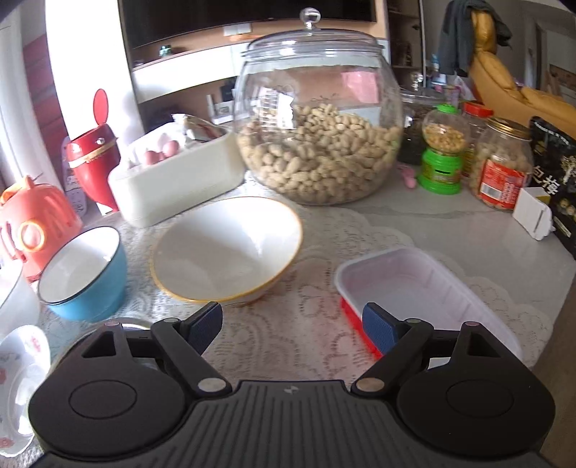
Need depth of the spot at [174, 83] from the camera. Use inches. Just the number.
46.6
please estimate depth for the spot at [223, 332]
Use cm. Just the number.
25.1
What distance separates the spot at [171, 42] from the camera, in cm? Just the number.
112.0
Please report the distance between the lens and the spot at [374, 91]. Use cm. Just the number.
30.6
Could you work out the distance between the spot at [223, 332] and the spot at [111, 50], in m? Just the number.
1.539
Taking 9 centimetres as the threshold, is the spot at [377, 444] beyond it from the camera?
No
